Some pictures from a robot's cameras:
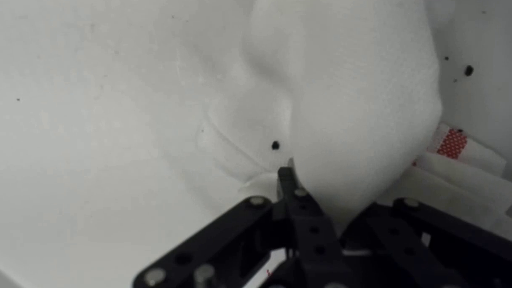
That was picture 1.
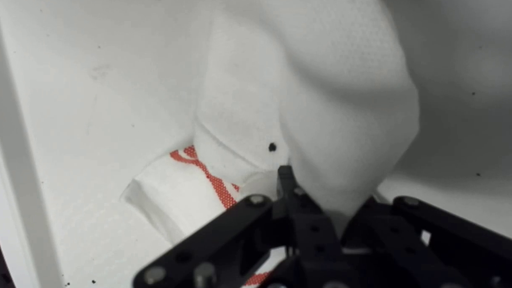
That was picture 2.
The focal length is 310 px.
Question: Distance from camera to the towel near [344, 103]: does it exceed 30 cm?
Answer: No

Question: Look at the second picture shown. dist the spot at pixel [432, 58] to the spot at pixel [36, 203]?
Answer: 36.6 cm

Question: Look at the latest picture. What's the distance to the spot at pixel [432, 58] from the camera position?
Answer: 13.6 cm

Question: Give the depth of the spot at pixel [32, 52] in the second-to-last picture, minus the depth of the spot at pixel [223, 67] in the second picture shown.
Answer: 2.8 cm

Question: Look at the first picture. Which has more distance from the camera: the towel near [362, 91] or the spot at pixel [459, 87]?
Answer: The spot at pixel [459, 87]

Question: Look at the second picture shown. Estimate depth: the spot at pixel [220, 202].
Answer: 21.0 cm

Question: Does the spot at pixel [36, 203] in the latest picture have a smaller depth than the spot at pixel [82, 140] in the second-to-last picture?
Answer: No

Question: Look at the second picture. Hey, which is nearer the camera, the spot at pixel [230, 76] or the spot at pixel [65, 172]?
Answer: The spot at pixel [230, 76]

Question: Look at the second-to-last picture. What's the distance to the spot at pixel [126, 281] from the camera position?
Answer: 24.6 cm

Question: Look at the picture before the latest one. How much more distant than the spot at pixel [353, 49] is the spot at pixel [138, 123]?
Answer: 8.1 cm

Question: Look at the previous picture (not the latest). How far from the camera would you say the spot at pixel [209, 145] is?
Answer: 18.9 cm

